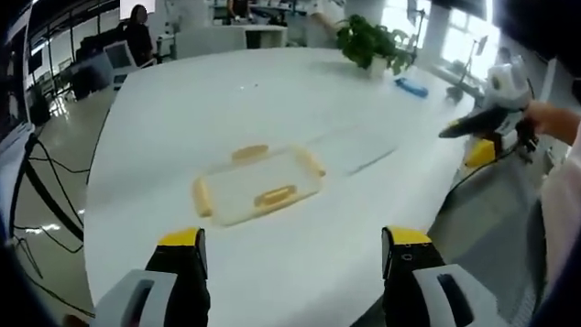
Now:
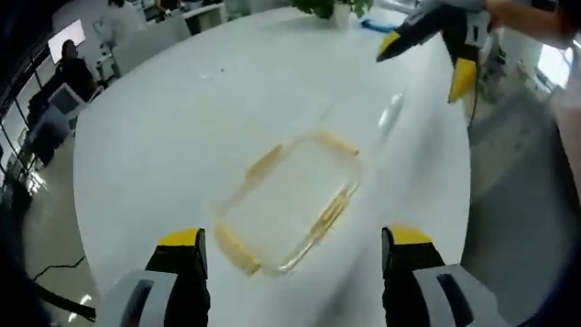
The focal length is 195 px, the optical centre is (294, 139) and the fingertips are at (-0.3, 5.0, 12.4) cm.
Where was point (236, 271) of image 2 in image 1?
[194, 211]
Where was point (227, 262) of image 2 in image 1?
[192, 203]
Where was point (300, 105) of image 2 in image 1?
[300, 128]
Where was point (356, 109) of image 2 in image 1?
[345, 144]
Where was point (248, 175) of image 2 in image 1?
[234, 157]
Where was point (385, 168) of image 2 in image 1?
[342, 192]
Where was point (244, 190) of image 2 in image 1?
[227, 167]
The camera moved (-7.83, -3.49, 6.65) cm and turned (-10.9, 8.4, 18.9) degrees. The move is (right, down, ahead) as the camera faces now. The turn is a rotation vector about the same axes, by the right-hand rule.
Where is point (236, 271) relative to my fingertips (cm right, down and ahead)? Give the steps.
Match in image 1: (194, 211)
Lens distortion: too large to triangulate
Depth ≈ 16.2 cm
Right of the camera ≈ -6.0 cm
Down from the camera ≈ 13.8 cm
From the fingertips = (right, down, depth) - fingertips = (-6.0, 13.8, 16.2) - (-0.3, 5.0, 12.4) = (-5.7, 8.8, 3.8) cm
Would closing now pinch that exact spot? no
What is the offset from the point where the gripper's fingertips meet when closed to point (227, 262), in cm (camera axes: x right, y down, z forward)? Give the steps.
Match in image 1: (192, 203)
Lens distortion: too large to triangulate
Depth ≈ 16.9 cm
Right of the camera ≈ -7.2 cm
Down from the camera ≈ 13.2 cm
From the fingertips = (right, down, depth) - fingertips = (-7.2, 13.2, 16.9) - (-0.3, 5.0, 12.4) = (-6.9, 8.2, 4.5) cm
Would closing now pinch that exact spot? no
